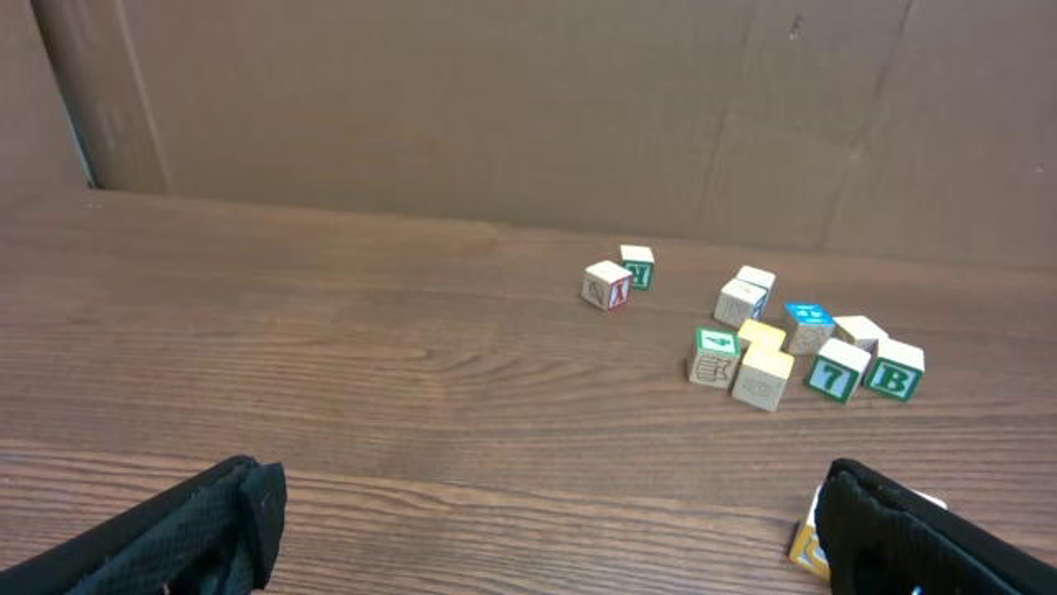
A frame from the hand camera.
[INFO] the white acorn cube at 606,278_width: 4 cm.
